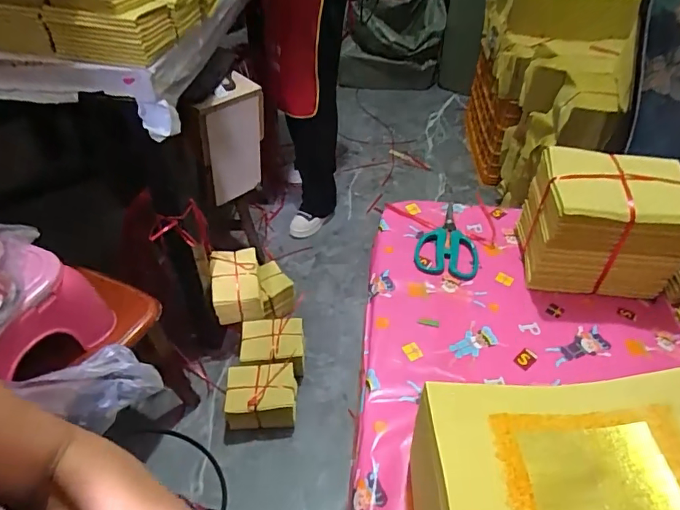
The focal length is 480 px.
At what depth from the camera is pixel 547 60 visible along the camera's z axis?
1.35 meters

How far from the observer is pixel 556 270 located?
0.56 m

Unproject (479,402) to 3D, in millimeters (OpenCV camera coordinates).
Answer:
(105, 110, 352)

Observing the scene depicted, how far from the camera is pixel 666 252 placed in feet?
1.70

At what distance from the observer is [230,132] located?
4.324ft

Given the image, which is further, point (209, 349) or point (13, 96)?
point (209, 349)

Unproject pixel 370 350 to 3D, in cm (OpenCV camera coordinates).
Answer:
(3.5, 10.7, 53.6)

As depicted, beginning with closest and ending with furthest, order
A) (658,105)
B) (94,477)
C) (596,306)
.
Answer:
(94,477), (596,306), (658,105)

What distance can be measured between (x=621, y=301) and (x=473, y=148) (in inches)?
68.44

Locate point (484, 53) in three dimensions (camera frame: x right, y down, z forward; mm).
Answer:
(545, -756, 1771)

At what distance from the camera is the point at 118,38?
834mm

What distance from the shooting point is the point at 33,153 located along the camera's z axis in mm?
1896

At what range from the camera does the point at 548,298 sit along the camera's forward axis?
22.60 inches

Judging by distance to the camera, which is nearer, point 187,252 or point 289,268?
point 187,252

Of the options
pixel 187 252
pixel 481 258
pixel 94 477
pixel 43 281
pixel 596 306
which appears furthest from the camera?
pixel 187 252

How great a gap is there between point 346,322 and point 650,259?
3.279 feet

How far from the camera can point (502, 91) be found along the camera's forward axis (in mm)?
1688

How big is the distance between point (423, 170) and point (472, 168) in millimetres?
193

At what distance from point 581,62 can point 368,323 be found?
47.19 inches

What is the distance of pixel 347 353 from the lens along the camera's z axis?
1.38m

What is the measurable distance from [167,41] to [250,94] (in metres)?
0.32

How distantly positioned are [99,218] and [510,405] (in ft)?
6.42
